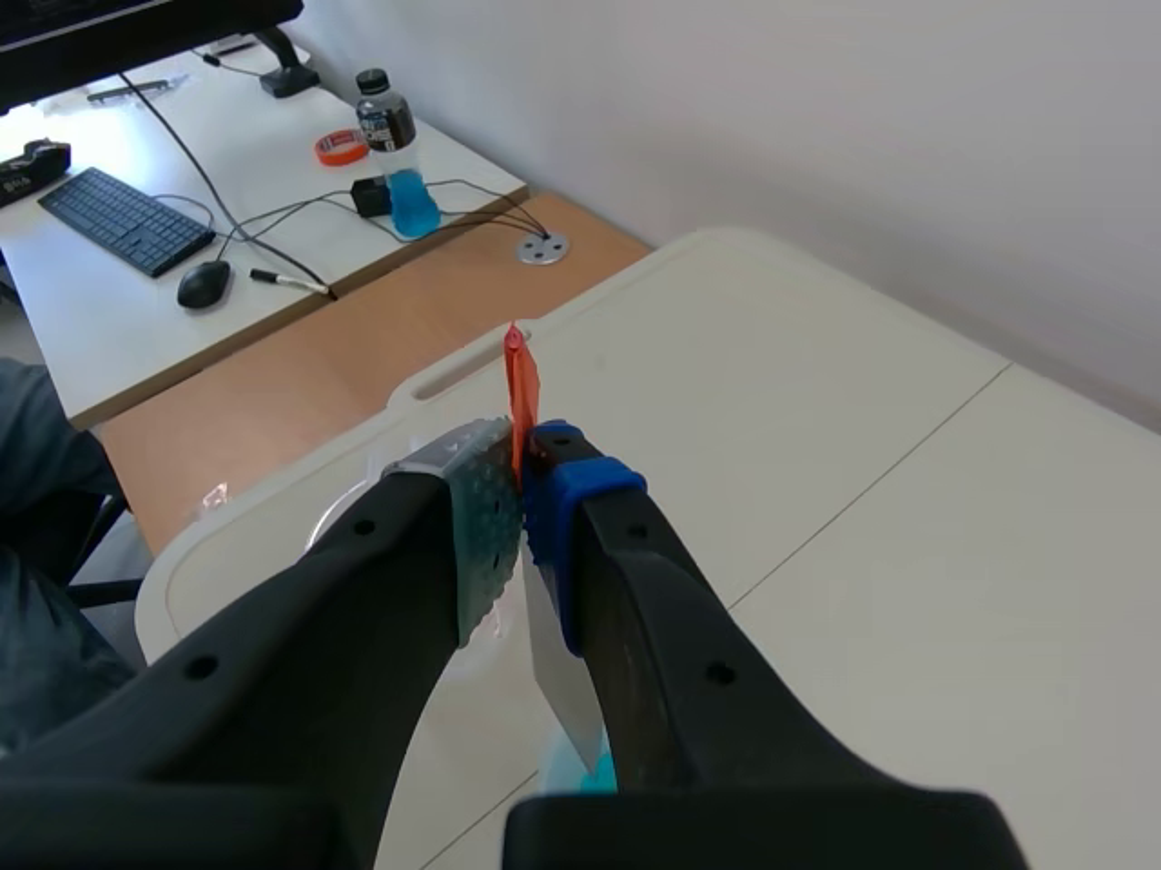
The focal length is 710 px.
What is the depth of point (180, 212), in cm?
113.7
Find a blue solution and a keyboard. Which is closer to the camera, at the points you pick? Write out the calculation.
Blue solution: pixel (418, 216), depth ≈ 102.3 cm
Keyboard: pixel (111, 212), depth ≈ 113.8 cm
Comparison: 102.3 < 113.8
Closer: blue solution
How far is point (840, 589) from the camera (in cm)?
39.2
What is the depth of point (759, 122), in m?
0.713
